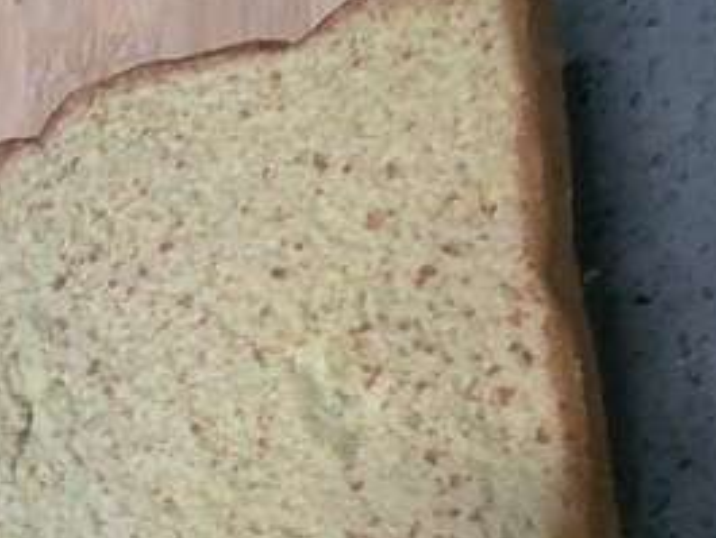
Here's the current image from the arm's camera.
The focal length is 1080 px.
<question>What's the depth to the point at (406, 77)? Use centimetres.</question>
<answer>18.3 cm.</answer>
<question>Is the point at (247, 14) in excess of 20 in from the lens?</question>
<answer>No.</answer>
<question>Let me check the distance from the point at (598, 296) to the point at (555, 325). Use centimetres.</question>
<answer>3.1 cm.</answer>
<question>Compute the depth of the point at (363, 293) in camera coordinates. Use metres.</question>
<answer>0.179 m.</answer>
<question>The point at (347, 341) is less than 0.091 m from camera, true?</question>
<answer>No.</answer>
